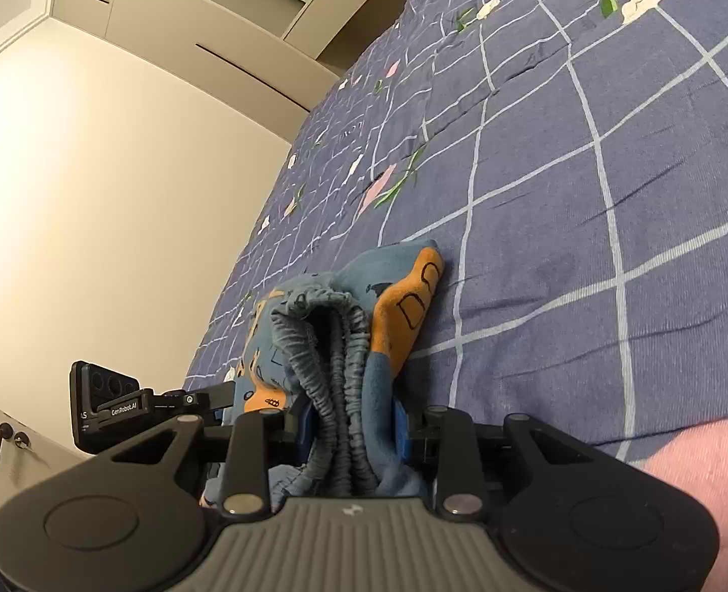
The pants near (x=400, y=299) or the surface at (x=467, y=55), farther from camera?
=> surface at (x=467, y=55)
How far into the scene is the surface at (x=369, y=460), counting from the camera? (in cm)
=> 11.1
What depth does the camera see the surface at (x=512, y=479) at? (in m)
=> 0.069
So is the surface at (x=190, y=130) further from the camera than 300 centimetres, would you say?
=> no
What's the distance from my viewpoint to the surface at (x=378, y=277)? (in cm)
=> 14.2
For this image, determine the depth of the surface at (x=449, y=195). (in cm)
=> 18.7
